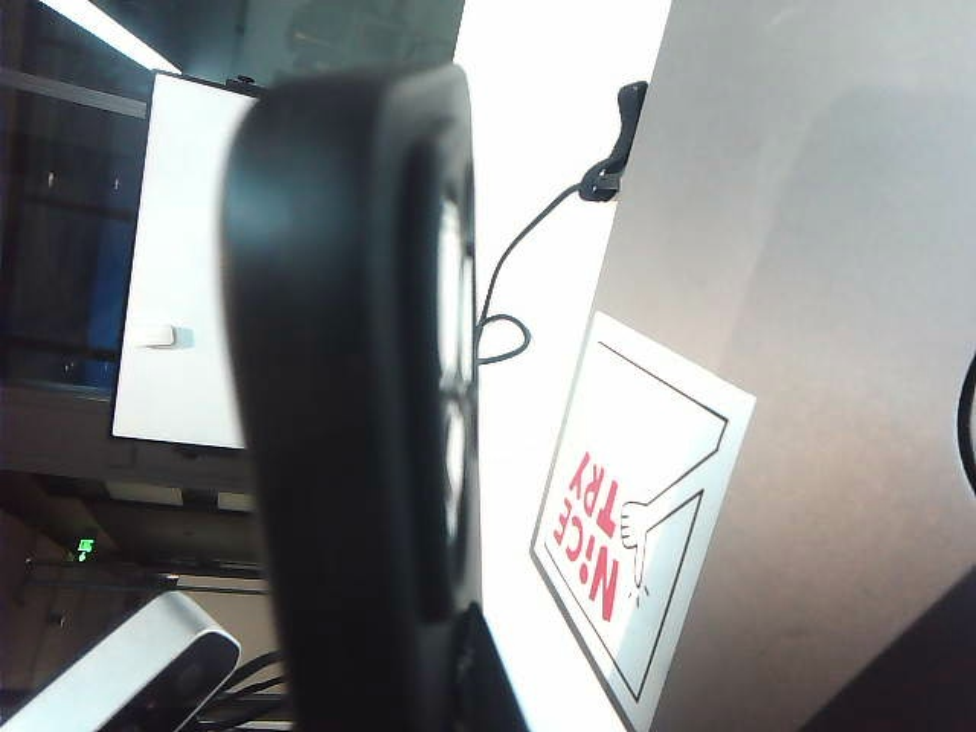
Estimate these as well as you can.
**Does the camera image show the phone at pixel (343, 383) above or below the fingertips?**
above

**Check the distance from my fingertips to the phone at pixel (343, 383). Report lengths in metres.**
0.051 m

